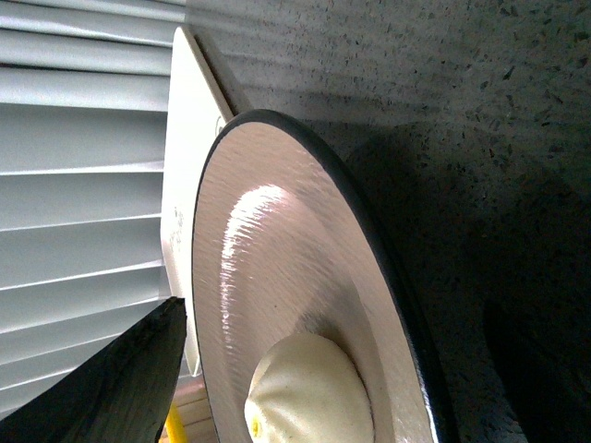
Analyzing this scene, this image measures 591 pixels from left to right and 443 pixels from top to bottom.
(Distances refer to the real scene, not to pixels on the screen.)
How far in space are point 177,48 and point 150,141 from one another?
0.614 feet

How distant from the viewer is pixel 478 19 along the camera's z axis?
0.368ft

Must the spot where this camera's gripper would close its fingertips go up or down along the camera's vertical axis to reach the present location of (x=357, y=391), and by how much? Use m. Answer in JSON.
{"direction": "down", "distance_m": 0.039}

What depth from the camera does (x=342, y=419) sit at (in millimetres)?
130

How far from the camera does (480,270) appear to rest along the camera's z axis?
12.0 centimetres

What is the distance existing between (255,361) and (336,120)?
0.158 meters

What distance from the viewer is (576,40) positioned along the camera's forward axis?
0.091 meters

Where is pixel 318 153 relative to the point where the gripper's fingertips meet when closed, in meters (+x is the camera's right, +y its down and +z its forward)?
(-0.001, -0.044, 0.008)

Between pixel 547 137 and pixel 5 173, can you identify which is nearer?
pixel 547 137

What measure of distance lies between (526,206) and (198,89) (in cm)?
36.2

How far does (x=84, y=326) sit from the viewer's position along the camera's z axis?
2.818 ft

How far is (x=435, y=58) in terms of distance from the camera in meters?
0.127

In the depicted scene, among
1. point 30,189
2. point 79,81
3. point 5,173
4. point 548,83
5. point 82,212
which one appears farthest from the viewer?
point 82,212

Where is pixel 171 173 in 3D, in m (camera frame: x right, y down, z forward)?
(-0.187, -0.080, 0.553)

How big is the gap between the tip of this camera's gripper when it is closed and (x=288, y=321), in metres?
0.110

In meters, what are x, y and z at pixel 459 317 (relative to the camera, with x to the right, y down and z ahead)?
(0.057, 0.032, 0.129)

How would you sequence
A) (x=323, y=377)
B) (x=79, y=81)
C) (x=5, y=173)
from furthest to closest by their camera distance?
(x=5, y=173), (x=79, y=81), (x=323, y=377)

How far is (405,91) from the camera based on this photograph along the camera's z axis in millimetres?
141

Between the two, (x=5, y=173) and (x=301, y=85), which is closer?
(x=301, y=85)

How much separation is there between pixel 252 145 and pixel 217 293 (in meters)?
0.122

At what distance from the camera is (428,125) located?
13.3 centimetres

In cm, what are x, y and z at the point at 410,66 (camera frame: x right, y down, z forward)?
(4.3, -6.0, 13.7)

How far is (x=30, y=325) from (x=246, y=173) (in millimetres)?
814

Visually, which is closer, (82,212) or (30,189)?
(30,189)

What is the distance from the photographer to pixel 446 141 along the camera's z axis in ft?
0.414

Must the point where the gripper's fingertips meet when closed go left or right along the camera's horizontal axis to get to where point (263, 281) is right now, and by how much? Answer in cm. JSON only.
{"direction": "left", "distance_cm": 2.7}

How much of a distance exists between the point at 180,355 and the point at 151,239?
705 mm
